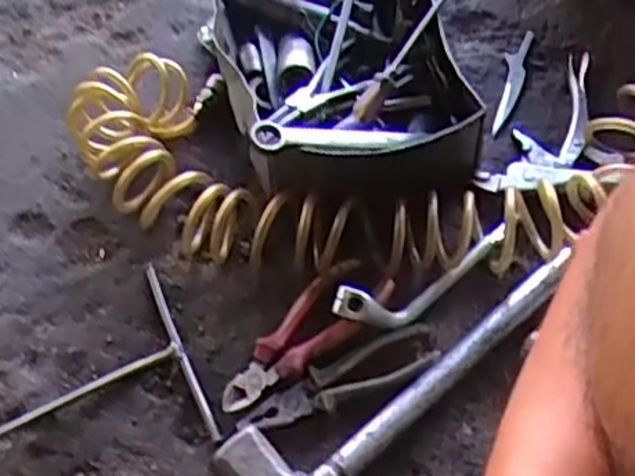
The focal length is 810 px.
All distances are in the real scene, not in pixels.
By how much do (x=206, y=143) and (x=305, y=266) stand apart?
167 millimetres

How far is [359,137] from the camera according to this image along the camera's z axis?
69.8 cm

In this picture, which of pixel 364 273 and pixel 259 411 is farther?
pixel 364 273

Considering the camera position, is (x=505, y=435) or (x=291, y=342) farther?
(x=291, y=342)

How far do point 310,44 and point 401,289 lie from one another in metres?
0.259

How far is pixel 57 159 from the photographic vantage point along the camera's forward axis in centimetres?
79.4

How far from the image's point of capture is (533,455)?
0.323 m

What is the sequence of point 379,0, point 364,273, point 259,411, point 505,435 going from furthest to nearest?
point 379,0
point 364,273
point 259,411
point 505,435

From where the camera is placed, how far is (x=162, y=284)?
2.377 ft

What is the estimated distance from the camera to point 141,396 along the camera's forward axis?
673 millimetres

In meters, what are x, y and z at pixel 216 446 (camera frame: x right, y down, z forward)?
(-0.081, 0.167, 0.650)

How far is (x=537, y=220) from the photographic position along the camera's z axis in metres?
0.753

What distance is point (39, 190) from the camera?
2.538 ft

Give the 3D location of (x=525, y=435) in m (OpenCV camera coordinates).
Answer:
(0.084, 0.080, 0.333)

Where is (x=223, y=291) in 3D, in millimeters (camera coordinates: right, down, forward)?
(-84, 48, 723)

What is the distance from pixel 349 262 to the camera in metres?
0.711

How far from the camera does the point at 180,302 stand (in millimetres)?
717

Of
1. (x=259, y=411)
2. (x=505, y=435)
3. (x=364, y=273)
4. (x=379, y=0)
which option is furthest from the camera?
(x=379, y=0)

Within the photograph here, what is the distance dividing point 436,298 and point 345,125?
0.170 m

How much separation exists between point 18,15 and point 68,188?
0.242 metres

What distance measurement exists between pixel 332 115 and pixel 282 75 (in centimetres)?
7.6

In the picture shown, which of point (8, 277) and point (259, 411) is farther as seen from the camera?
point (8, 277)

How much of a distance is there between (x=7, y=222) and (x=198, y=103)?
21.6 cm
